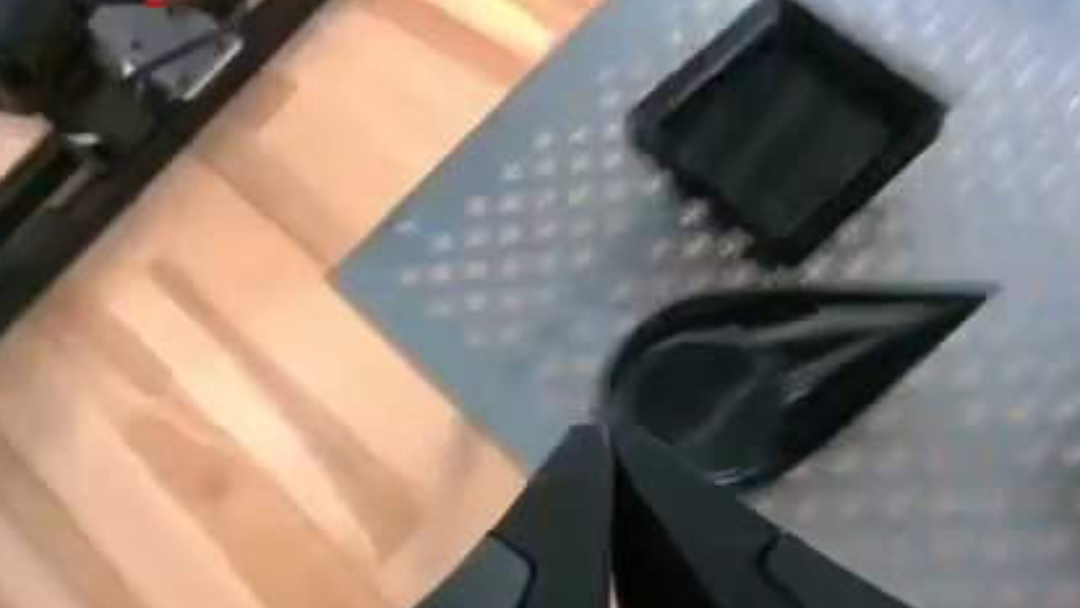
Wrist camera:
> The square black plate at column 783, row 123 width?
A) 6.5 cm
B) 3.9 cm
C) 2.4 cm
A)
